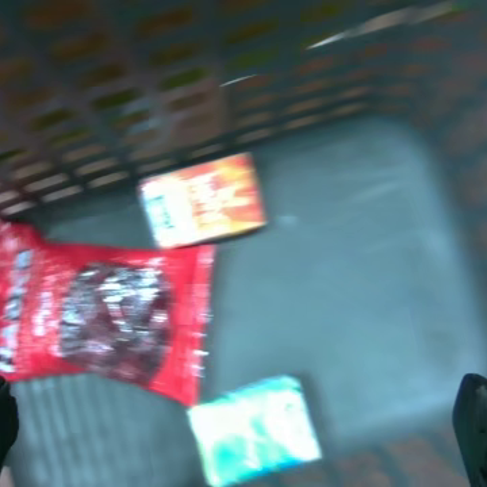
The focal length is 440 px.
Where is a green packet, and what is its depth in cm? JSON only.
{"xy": [252, 426], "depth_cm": 29.5}
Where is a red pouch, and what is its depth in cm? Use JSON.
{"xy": [87, 309], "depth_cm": 30.7}
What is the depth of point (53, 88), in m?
0.202
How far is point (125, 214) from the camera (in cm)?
34.1
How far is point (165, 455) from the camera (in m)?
0.319
